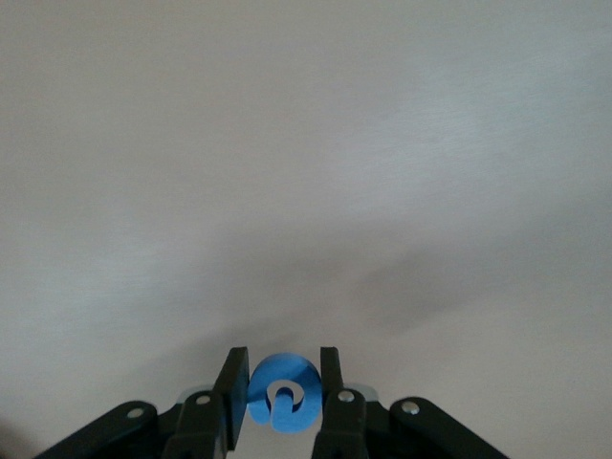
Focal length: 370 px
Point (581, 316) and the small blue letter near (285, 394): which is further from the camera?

point (581, 316)

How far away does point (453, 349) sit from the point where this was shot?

21.7 cm

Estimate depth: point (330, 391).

12.2 cm

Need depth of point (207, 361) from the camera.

23.5 cm

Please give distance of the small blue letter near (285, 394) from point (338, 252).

9.2 cm

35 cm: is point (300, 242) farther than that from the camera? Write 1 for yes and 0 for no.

0

